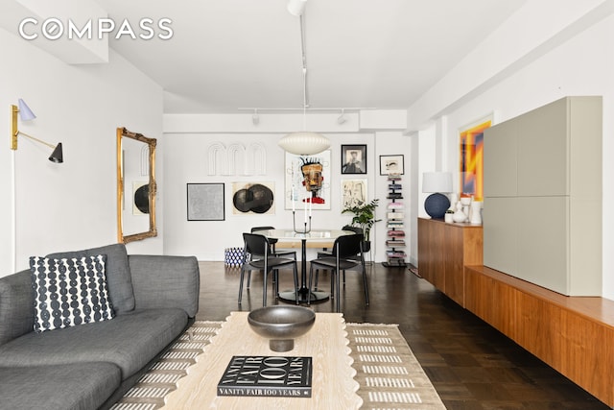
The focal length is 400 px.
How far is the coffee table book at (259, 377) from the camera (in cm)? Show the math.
Edges: (221, 376), (312, 377)
Real size ≈ 37.5 cm
Apparent size = √((312 − 221)² + (377 − 376)²) = 91 px
Distance from the camera = focal length × real size ÷ apparent size = 400 × 37.5 ÷ 91 = 164.8 cm
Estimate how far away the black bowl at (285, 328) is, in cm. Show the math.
Edges: (247, 321), (315, 321)
Real size ≈ 34.1 cm
Apparent size = 315 − 247 = 68 px
Distance from the camera = focal length × real size ÷ apparent size = 400 × 34.1 ÷ 68 = 200.6 cm
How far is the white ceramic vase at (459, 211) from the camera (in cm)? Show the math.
Edges: (460, 200), (457, 222)
Real size ≈ 24.9 cm
Apparent size = √((460 − 457)² + (222 − 200)²) = 22 px
Distance from the camera = focal length × real size ÷ apparent size = 400 × 24.9 ÷ 22 = 452.7 cm
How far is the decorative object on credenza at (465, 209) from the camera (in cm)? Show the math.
Edges: (466, 196), (466, 222)
Real size ≈ 29.5 cm
Apparent size = 222 − 196 = 26 px
Distance from the camera = focal length × real size ÷ apparent size = 400 × 29.5 ÷ 26 = 453.8 cm
